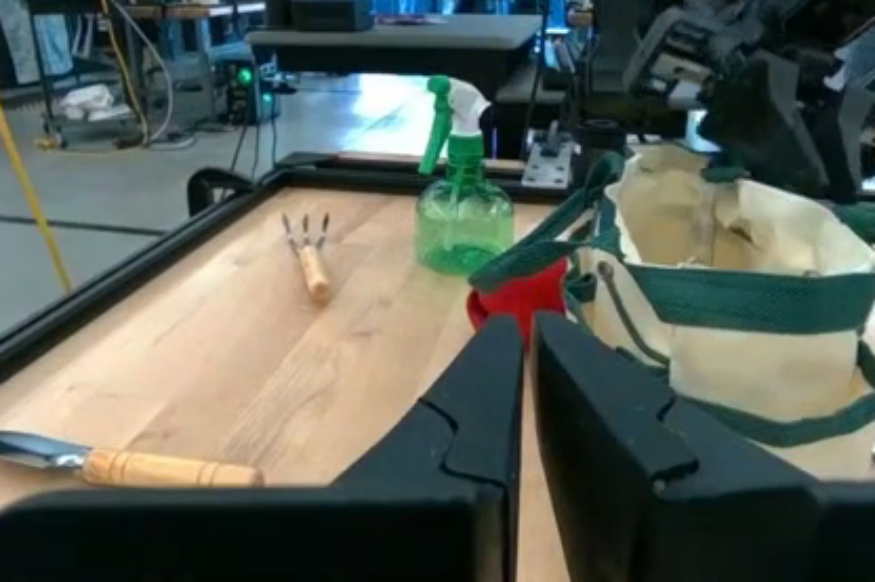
If I flick the blade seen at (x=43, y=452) sideways toward whichever left-or-right border of the image is closest, does it go left or right?
Answer:
Left
Suppose the blade was the goal and the gripper had been traveling to the right as the camera sees it. Has it overshot or stopped short?
Answer:
Overshot
Would pushing the pale wooden handle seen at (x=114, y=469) toward the gripper mean moving it rightward in the camera's view?
Answer:
Yes
